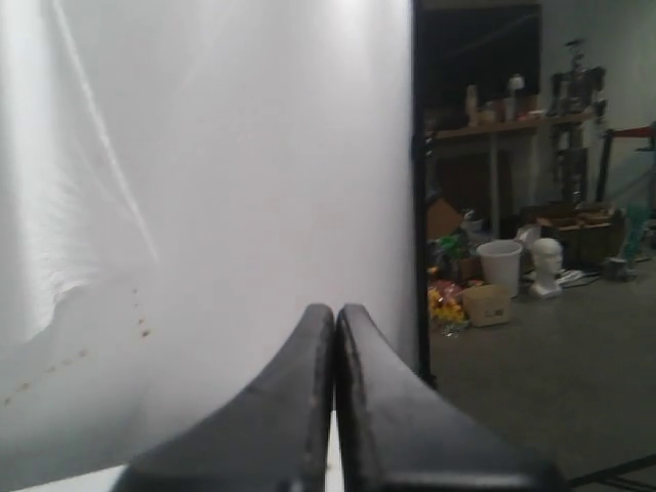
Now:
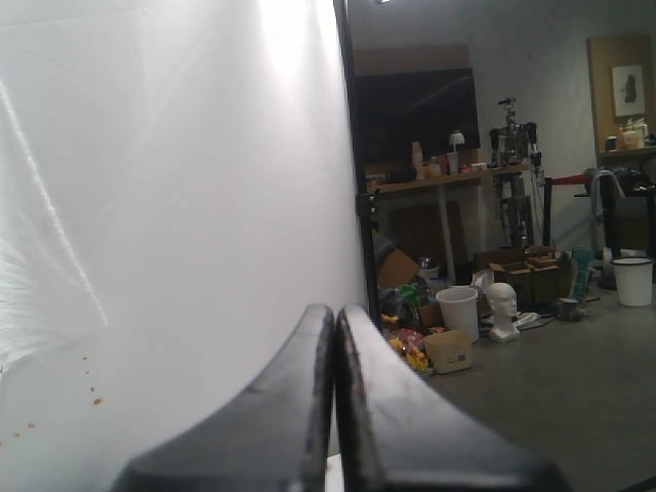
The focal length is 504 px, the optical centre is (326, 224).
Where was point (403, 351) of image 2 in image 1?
[439, 302]
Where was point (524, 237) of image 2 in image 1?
[576, 192]
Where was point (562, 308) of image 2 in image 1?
[609, 267]
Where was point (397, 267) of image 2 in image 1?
[439, 217]
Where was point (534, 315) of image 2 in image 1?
[579, 273]
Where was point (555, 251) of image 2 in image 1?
[608, 208]
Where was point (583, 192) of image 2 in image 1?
[647, 146]
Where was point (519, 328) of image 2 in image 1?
[561, 285]
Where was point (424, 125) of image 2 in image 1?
[481, 67]
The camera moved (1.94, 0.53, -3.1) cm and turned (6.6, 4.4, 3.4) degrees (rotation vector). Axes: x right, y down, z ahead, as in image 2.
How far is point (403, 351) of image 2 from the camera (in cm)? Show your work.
In image 1: (439, 302)
Lens distortion: small
Without the rotation = (439, 302) rotated by (-6.6, -4.4, -3.4) degrees = (407, 355)
Shift in x = 407 - 403 = 4 px, too small to triangulate
Depth by eye ≈ 290.2 cm
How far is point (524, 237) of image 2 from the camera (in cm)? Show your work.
In image 1: (576, 192)
Lens distortion: small
Without the rotation = (576, 192) rotated by (-6.6, -4.4, -3.4) degrees = (528, 237)
Shift in x = 528 - 524 = 4 px, too small to triangulate
Depth by eye ≈ 426.0 cm
